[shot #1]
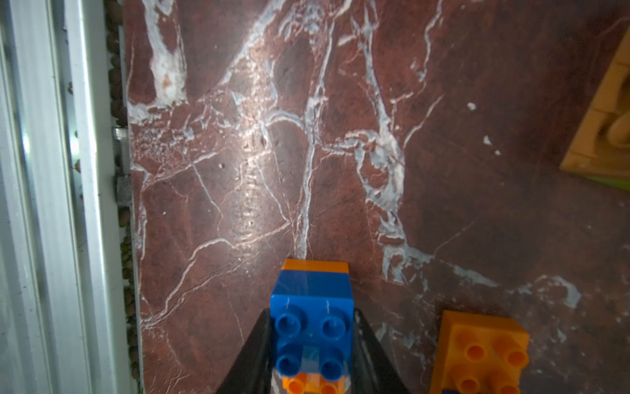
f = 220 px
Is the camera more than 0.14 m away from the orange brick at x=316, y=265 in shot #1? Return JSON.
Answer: {"answer": false}
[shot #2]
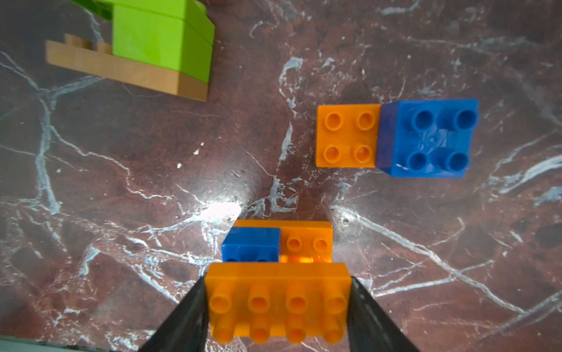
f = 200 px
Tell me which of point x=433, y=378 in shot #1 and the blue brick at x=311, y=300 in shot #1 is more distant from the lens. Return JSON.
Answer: {"answer": "point x=433, y=378 in shot #1"}
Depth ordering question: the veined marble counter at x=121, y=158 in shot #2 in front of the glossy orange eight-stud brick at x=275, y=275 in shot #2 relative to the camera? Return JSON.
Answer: {"answer": false}
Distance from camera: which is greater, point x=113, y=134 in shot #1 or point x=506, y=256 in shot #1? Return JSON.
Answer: {"answer": "point x=113, y=134 in shot #1"}
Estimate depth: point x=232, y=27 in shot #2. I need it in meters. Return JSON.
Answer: {"answer_m": 0.110}
